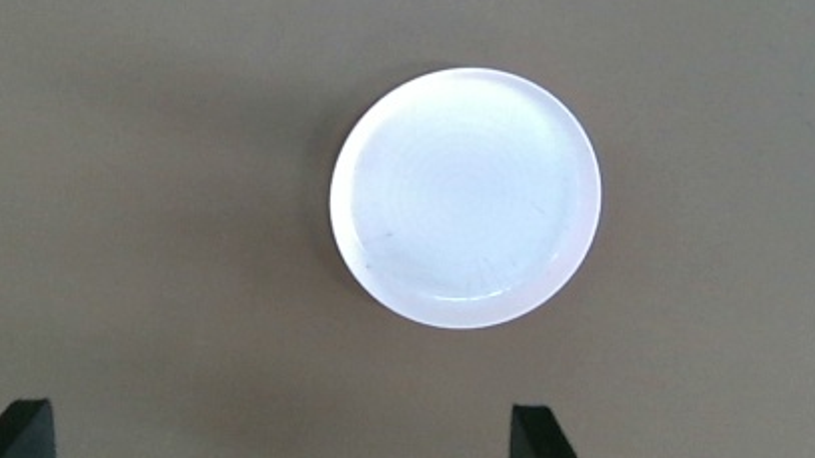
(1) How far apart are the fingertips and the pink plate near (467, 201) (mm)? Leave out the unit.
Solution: 389
